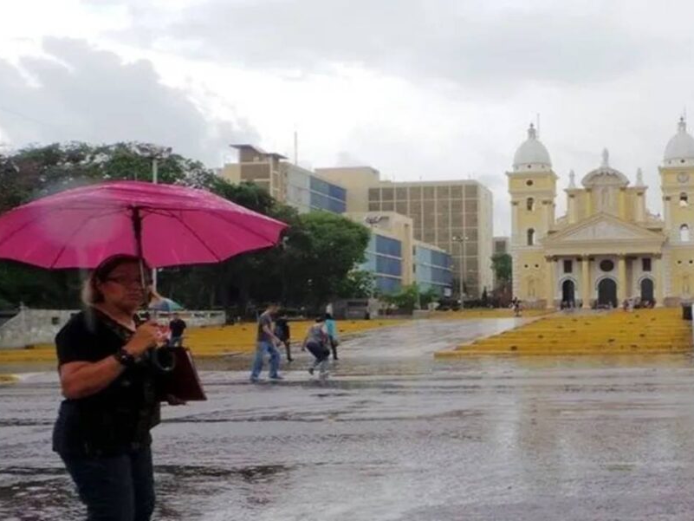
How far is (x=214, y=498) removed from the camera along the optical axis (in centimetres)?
891

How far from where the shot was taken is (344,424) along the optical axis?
14017 mm

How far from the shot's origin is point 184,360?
5.05 metres

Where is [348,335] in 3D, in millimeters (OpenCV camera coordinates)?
(72, 3079, 47565)

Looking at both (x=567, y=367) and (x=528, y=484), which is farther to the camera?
(x=567, y=367)

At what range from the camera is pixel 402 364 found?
29.7 m

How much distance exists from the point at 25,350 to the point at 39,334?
3553 millimetres

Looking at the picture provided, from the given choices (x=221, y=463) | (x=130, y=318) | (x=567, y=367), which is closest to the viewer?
(x=130, y=318)

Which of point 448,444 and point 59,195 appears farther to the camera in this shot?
point 448,444

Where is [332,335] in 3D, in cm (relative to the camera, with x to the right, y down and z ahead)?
(-38, 197, 3010)

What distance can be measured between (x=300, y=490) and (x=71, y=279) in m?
46.4

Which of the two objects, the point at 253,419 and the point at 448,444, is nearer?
the point at 448,444

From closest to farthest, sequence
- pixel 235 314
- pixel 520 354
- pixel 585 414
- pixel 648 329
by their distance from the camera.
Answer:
pixel 585 414 → pixel 520 354 → pixel 648 329 → pixel 235 314

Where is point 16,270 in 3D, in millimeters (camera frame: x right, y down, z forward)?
(-15082, 436, 52785)

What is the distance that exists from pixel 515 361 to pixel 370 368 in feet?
12.8

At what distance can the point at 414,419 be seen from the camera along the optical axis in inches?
566

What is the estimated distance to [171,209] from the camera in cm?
549

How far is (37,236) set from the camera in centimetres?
581

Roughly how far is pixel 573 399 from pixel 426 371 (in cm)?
959

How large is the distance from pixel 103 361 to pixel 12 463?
6.91 m

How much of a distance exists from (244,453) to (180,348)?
6.54 m

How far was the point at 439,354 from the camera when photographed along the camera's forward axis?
33.1 meters

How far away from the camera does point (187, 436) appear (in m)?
13.1
